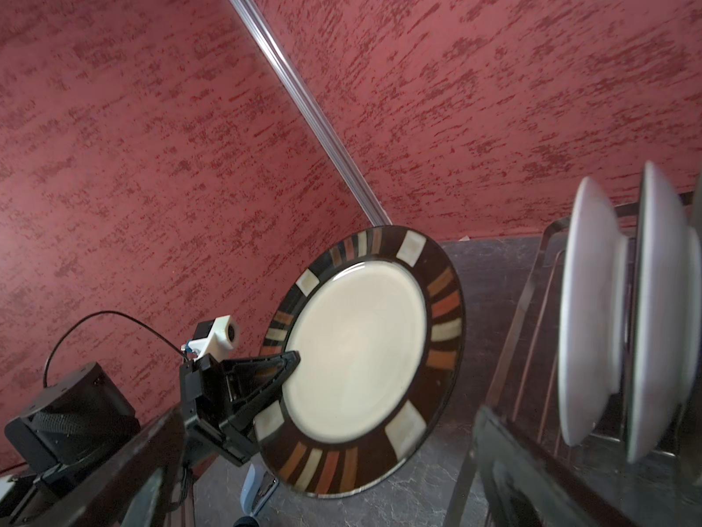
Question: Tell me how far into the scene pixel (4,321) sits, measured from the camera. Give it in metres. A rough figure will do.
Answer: About 0.46 metres from the camera.

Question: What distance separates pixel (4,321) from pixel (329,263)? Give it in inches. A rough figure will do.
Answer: My estimate is 23 inches.

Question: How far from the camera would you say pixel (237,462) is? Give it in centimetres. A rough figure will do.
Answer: About 28 centimetres.

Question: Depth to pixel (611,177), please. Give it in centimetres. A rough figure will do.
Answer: That's 44 centimetres.

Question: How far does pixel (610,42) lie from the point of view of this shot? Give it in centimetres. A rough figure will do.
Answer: It's 35 centimetres away.

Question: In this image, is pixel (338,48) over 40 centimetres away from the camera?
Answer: yes

